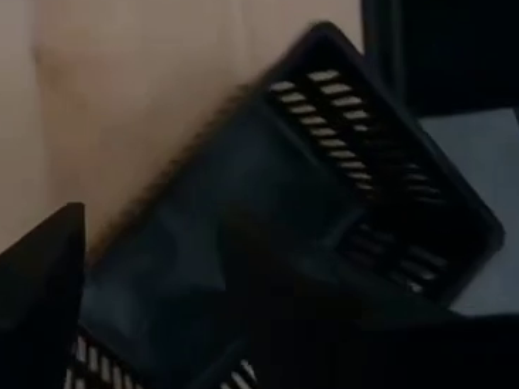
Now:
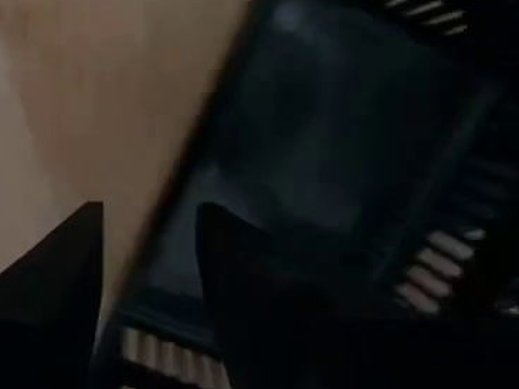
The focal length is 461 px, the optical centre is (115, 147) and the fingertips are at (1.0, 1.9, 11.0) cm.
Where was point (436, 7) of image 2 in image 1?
[339, 145]
